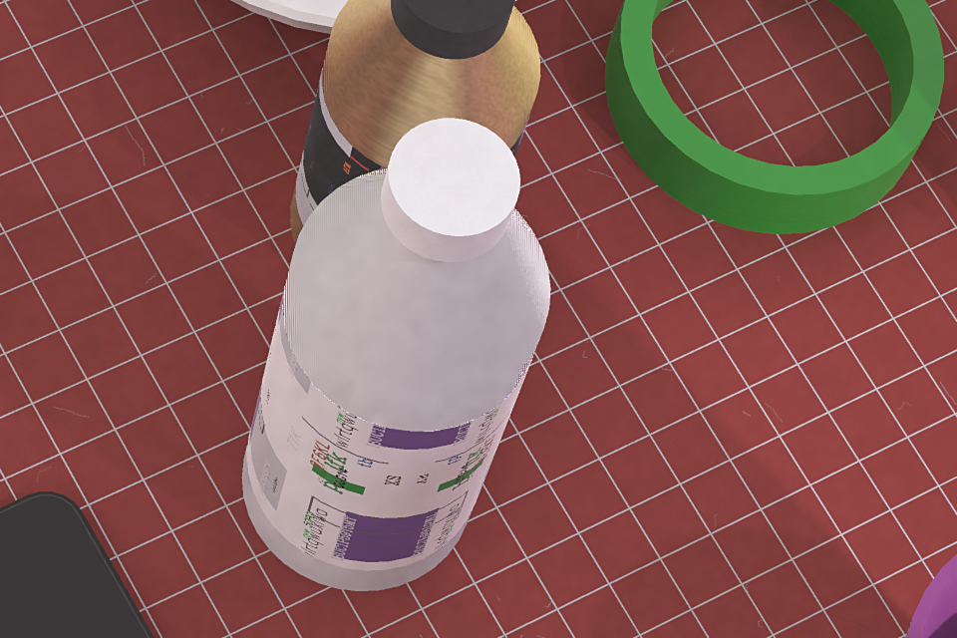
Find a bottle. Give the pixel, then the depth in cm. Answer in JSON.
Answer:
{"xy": [396, 361], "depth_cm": 82.8}

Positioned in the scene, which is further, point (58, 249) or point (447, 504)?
point (58, 249)

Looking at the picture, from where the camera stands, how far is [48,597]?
3.019 feet

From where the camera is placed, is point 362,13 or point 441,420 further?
point 362,13

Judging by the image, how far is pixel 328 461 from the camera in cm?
87.7

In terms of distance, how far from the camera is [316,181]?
3.103 feet

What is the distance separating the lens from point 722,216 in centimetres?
100.5

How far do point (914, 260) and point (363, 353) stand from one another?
23.9cm

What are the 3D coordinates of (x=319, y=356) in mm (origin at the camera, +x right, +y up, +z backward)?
(-37, -9, -838)

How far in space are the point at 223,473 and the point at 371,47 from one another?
5.13 inches

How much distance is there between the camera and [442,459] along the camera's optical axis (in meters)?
0.869

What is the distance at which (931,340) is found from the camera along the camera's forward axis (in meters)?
1.003

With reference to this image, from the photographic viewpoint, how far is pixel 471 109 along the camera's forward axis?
895mm

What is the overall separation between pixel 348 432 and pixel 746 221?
0.621 feet

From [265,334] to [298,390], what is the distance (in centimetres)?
11.1

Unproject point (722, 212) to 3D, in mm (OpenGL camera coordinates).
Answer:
(69, 30, -1003)

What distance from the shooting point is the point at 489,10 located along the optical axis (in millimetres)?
874

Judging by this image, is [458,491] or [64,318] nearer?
[458,491]
